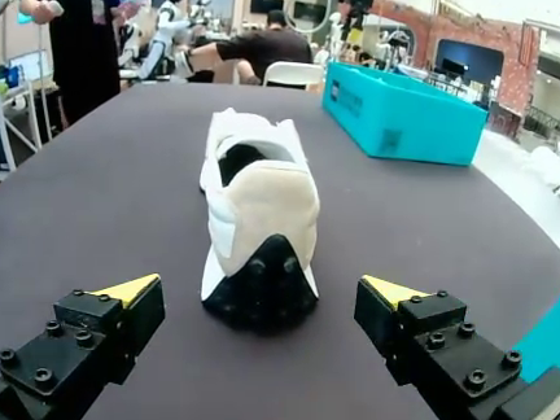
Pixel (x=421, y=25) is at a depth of 475.9 centimeters.
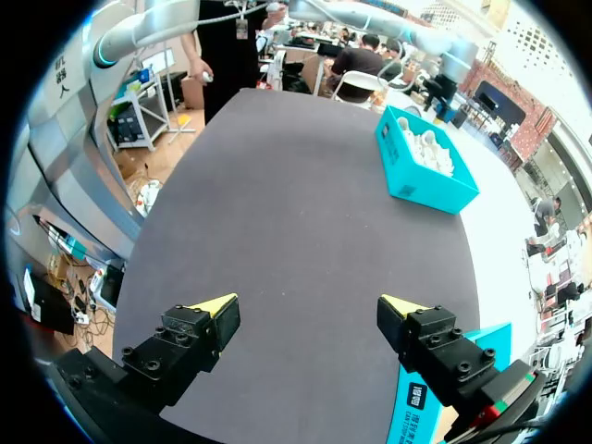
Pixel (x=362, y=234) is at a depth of 45.1 centimeters.
